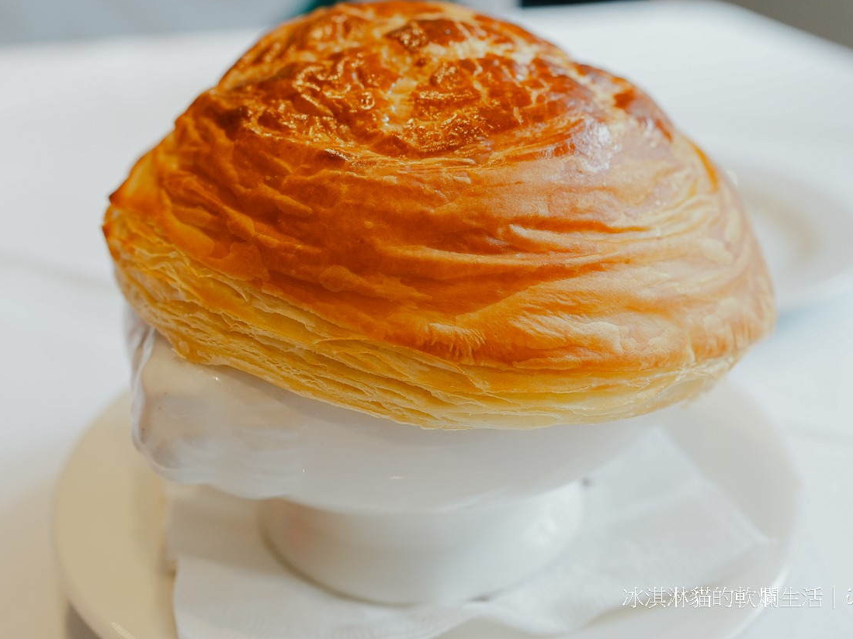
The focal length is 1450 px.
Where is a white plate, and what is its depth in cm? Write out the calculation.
Position in the image: (802, 236)
Opposite edges: (740, 163), (844, 291)
Size in the image = √((844 − 740)² + (291 − 163)²) = 165 px
Physical size ≈ 5.1 cm
Depth = focal length × physical size / size in the image = 1450 × 5.1 / 165 = 44.8 cm
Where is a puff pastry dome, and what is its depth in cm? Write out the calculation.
Position in the image: (442, 229)
Opposite edges: (128, 179), (769, 283)
Size in the image = √((769 − 128)² + (283 − 179)²) = 649 px
Physical size ≈ 13.0 cm
Depth = focal length × physical size / size in the image = 1450 × 13.0 / 649 = 29.0 cm
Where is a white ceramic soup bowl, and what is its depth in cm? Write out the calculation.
Position in the image: (372, 478)
Opposite edges: (133, 423), (577, 530)
Size in the image = √((577 − 133)² + (530 − 423)²) = 457 px
Physical size ≈ 9.2 cm
Depth = focal length × physical size / size in the image = 1450 × 9.2 / 457 = 29.2 cm
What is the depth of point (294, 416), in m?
0.287
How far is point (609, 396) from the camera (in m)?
0.285
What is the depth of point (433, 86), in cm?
30.3
